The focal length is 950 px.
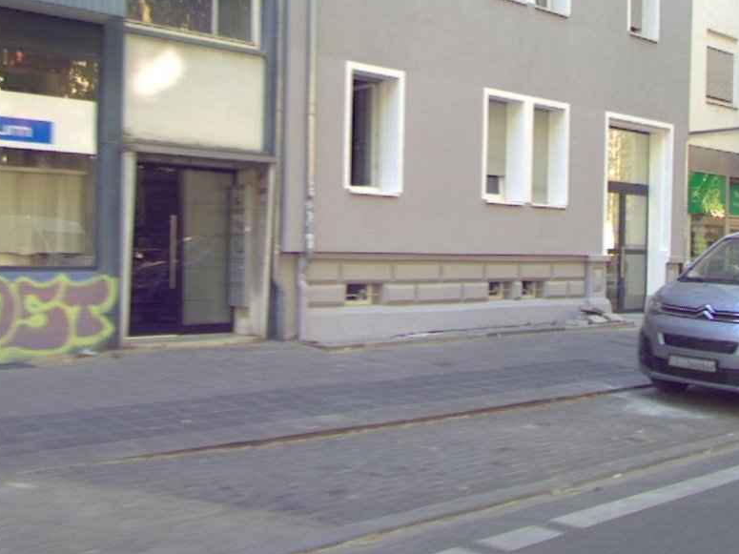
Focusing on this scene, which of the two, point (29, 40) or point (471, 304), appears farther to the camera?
point (471, 304)

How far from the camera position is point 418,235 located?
47.6 ft

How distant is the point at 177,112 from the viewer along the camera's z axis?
11848 mm

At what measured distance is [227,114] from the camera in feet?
40.6

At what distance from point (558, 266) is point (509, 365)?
19.1ft

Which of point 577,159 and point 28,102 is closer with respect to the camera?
point 28,102

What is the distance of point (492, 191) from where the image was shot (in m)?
16.3

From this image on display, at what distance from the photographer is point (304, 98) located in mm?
12862

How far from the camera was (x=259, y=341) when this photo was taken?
12.5 metres

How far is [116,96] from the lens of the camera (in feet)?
36.7

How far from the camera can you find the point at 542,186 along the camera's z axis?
17151mm

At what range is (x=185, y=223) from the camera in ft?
40.8

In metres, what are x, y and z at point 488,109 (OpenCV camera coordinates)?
(1.98, -2.70, 15.80)

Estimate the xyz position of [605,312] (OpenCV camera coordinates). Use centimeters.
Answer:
(417, 59, 1694)

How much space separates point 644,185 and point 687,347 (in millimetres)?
10084

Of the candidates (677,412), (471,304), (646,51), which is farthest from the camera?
(646,51)

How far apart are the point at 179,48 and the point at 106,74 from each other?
1130 millimetres

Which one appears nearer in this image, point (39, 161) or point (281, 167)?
point (39, 161)

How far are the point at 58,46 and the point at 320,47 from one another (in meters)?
3.76

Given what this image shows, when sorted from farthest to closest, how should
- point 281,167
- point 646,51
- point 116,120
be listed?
point 646,51 > point 281,167 > point 116,120

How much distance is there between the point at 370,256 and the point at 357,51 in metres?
2.89

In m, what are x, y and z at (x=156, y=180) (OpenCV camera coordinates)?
(-2.77, -1.20, 12.21)

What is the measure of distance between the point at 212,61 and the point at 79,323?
3.66 metres
